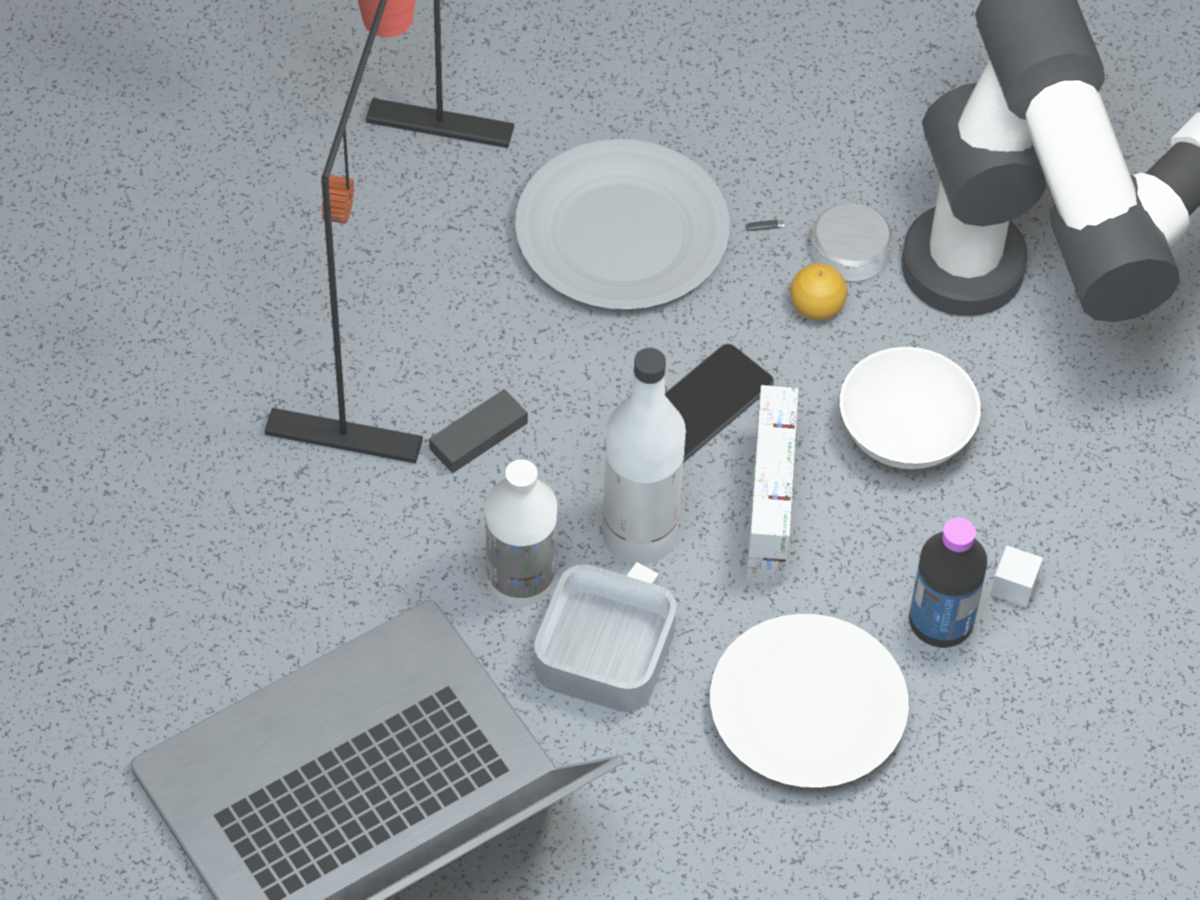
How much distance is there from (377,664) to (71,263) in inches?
23.70

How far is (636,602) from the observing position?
333.5cm

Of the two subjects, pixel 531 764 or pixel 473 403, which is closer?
pixel 531 764

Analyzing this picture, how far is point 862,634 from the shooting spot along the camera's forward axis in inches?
130.24

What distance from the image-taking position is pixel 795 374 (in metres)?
3.508

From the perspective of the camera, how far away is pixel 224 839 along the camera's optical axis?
3179 mm

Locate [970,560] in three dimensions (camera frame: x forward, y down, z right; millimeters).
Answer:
(3225, 106, 356)

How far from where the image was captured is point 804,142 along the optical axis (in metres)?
3.682

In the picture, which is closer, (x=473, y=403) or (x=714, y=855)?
(x=714, y=855)

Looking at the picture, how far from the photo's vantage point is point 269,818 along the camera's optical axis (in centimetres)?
319.2

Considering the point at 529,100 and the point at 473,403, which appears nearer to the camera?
the point at 473,403

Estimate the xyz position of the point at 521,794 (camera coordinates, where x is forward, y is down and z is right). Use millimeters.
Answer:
(3139, 322, -73)

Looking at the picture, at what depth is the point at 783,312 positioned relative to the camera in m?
3.553

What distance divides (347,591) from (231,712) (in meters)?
0.181

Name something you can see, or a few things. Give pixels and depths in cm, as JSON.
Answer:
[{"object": "can", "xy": [852, 240], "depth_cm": 356.4}, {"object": "bowl", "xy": [909, 407], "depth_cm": 348.3}]

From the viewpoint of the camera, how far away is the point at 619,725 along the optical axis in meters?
3.271

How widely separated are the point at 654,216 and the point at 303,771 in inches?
30.15

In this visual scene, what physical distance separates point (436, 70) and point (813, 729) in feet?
2.779
